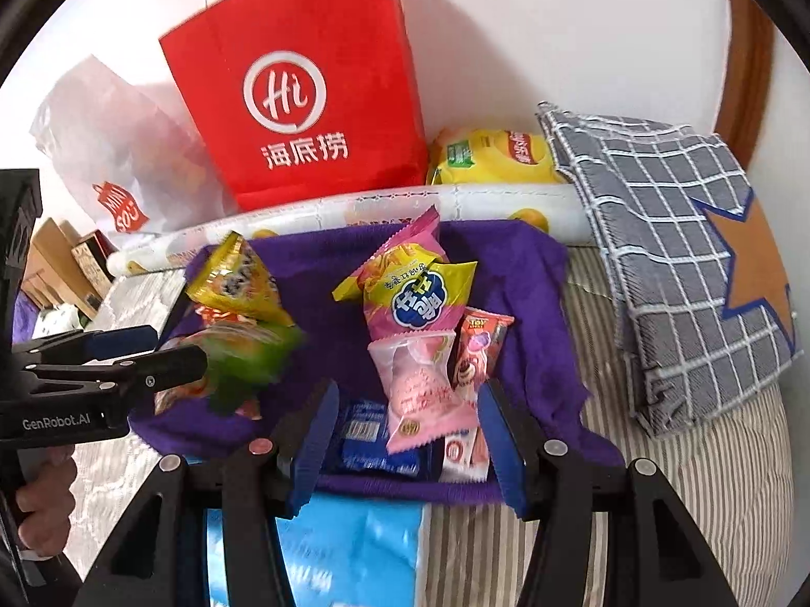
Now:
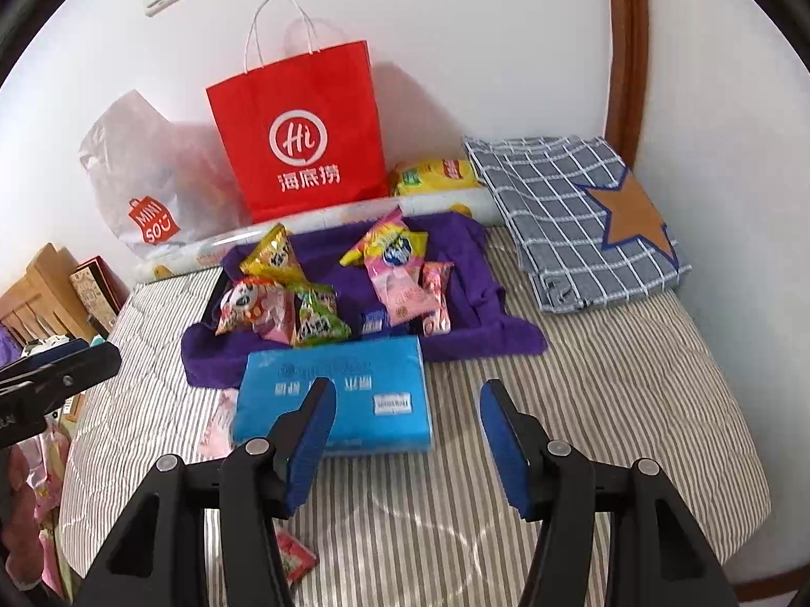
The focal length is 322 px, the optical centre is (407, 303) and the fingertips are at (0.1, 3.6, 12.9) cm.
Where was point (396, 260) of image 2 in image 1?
[416, 316]
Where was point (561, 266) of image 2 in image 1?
[678, 357]
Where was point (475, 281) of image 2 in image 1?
[544, 362]
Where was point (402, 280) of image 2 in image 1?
[418, 366]
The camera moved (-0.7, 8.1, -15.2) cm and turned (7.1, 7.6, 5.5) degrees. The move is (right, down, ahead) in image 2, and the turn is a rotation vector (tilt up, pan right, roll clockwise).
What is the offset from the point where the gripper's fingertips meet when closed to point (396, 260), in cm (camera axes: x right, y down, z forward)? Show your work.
Same point in image 1: (416, 316)
Lens distortion: small
With the camera's turn undone = (416, 316) rotated by (-7.1, -7.6, -5.5) degrees = (376, 358)
Shift in y = 358 - 260 = 98 px
Pixels from centre = 358 - 303 = 55 px
Depth = (focal length * move down - pixels from centre * move ahead) / shift = (322 * 8.1 - 55 * (-15.2)) / 98 = (2608.2 - (-836)) / 98 = 3444.2 / 98 = 35.1 cm
Right of the camera = (x - centre x) * depth / focal length = (396 - 407) * 35.1 / 322 = -1.2 cm
Down from the camera = (y - centre y) * depth / focal length = (260 - 303) * 35.1 / 322 = -4.7 cm
From the fingertips = (right, down, depth) - fingertips = (-1.2, -4.7, 35.1) - (0.1, 3.6, 12.9) = (-1.3, -8.3, 22.2) cm
Between the fingers? no
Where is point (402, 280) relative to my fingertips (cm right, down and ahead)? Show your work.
Same point in image 1: (418, 366)
Lens distortion: small
With the camera's turn undone = (418, 366) rotated by (-7.1, -7.6, -5.5) degrees = (383, 410)
Shift in y = 410 - 280 = 130 px
Pixels from centre = 410 - 303 = 107 px
Depth = (focal length * move down - pixels from centre * move ahead) / shift = (322 * 8.1 - 107 * (-15.2)) / 130 = (2608.2 - (-1626.4)) / 130 = 4234.6 / 130 = 32.6 cm
Right of the camera = (x - centre x) * depth / focal length = (402 - 407) * 32.6 / 322 = -0.5 cm
Down from the camera = (y - centre y) * depth / focal length = (280 - 303) * 32.6 / 322 = -2.3 cm
From the fingertips = (right, down, depth) - fingertips = (-0.5, -2.3, 32.6) - (0.1, 3.6, 12.9) = (-0.6, -5.9, 19.7) cm
Between the fingers? no
